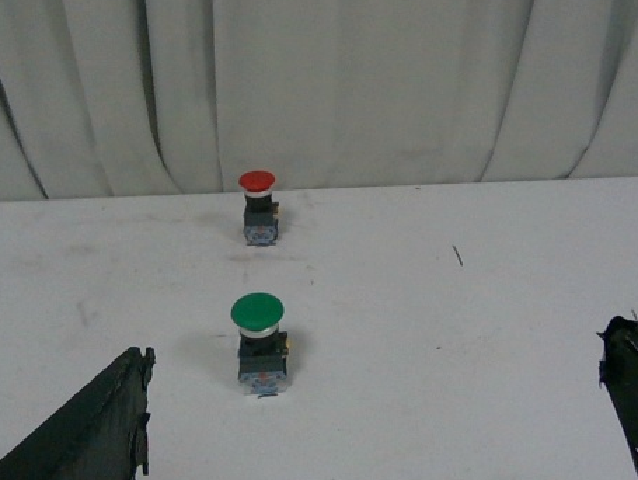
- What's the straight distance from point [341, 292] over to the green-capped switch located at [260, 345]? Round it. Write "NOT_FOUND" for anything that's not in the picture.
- about 16 centimetres
